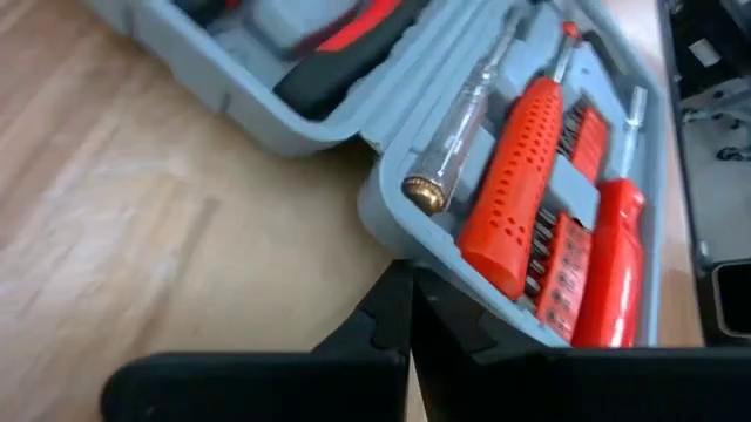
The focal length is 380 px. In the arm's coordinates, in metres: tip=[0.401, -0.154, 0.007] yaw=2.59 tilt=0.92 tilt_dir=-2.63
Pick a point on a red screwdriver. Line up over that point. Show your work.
Red screwdriver: at (516, 186)
Spot straight below the gripper: (392, 288)
Error right in the picture ≈ 0.031 m
Error up in the picture ≈ 0.032 m
Picture right, in the arm's axes = (cos(yaw), sin(yaw)) = (cos(2.59), sin(2.59)) = (-0.852, 0.524)
Picture up, in the arm's axes = (-sin(yaw), cos(yaw)) = (-0.524, -0.852)
Move = error right × picture right + error up × picture up = 0.031 × (-0.852, 0.524) + 0.032 × (-0.524, -0.852) = (-0.043, -0.011) m
New position = tip + move = (0.401, -0.154) + (-0.043, -0.011) = (0.358, -0.165) m
Distance to move = √((-0.043)² + (-0.011)²) = 0.044 m
Lined up before moving (within 0.02 m)? 0.044 ≥ 0.02, so no
